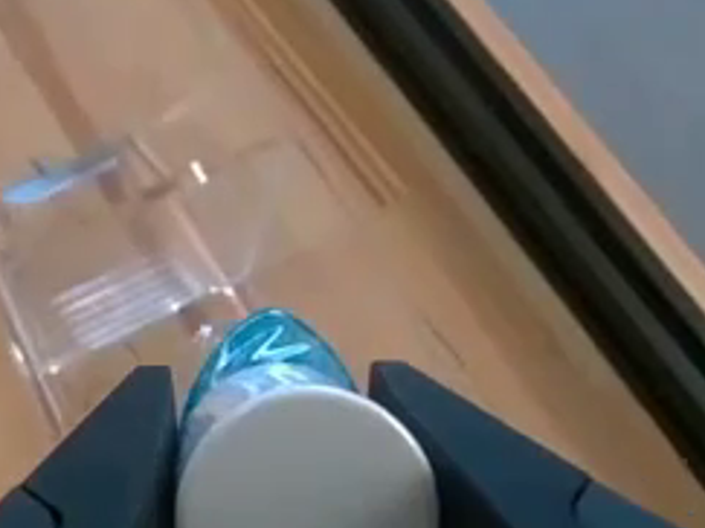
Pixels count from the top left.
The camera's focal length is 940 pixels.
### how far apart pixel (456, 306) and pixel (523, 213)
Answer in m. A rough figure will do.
0.03 m

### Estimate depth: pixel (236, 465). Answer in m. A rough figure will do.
0.08 m

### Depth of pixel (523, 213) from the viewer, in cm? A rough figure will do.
27 cm

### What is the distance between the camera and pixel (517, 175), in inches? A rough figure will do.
11 in

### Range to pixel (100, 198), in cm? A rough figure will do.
25 cm

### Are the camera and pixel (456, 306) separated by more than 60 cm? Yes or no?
No

